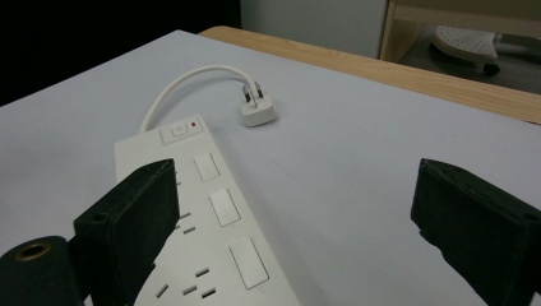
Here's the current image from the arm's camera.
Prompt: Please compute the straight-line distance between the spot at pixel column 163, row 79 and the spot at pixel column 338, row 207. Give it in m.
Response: 0.305 m

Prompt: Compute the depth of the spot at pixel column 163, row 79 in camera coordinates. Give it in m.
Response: 0.388 m

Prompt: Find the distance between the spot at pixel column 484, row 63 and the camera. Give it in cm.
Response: 140.7 cm

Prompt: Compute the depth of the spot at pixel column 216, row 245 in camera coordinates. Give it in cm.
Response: 16.9 cm

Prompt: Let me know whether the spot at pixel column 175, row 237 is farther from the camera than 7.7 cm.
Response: Yep

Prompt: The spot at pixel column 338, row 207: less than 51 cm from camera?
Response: Yep

